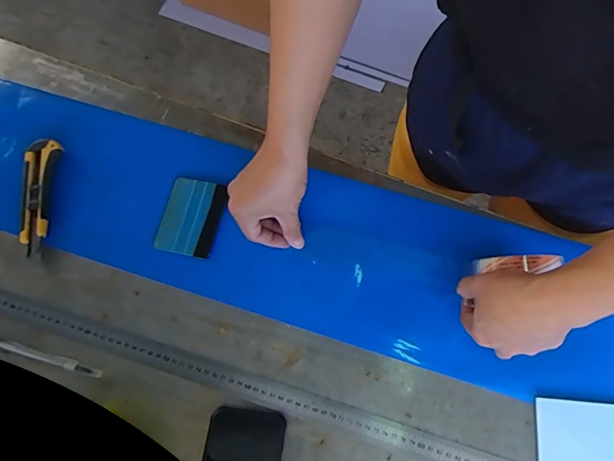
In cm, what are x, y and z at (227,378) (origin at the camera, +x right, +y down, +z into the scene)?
(-8.7, 16.6, 48.5)

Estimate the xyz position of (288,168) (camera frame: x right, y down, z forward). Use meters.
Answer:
(-0.018, -0.064, 0.438)

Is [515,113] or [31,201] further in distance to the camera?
[31,201]

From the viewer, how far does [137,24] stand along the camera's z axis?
1596 mm

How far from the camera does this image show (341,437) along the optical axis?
45.6 centimetres

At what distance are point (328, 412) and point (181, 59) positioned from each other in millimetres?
1430

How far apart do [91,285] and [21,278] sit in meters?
0.084

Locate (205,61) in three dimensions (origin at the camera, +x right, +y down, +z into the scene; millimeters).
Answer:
(-355, -600, 1535)

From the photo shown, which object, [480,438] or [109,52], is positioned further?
[109,52]

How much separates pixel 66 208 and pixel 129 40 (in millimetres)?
1254

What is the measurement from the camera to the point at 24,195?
559 millimetres

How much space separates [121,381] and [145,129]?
0.322 meters

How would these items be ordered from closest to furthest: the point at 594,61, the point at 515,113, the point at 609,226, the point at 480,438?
the point at 594,61 < the point at 515,113 < the point at 480,438 < the point at 609,226

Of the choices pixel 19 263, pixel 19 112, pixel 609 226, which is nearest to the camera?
pixel 609 226

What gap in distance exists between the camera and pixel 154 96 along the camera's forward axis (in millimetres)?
611

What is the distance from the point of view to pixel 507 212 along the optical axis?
0.602 metres

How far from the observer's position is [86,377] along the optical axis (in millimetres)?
498

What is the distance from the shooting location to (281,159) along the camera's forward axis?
434 mm

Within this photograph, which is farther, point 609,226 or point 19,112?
point 19,112

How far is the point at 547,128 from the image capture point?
0.383 m

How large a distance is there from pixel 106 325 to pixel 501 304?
0.438m

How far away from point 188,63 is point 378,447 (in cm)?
145.2

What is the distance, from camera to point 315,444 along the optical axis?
0.455 m
